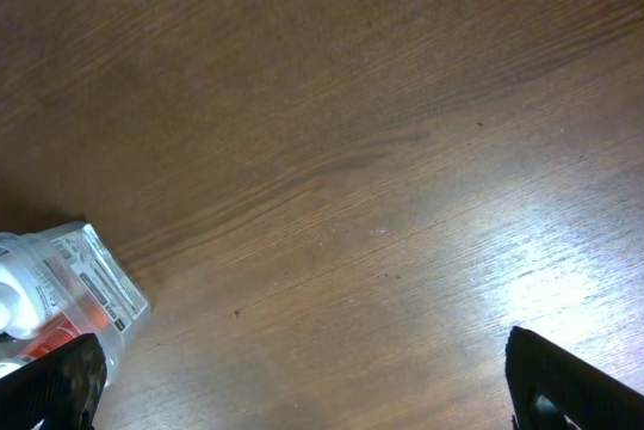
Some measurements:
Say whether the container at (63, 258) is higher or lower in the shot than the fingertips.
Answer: higher
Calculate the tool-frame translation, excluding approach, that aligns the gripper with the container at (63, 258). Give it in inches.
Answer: 6.8 in to the left, 3.2 in down
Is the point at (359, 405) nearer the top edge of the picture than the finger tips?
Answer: no
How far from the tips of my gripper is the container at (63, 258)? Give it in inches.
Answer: 10.3 in
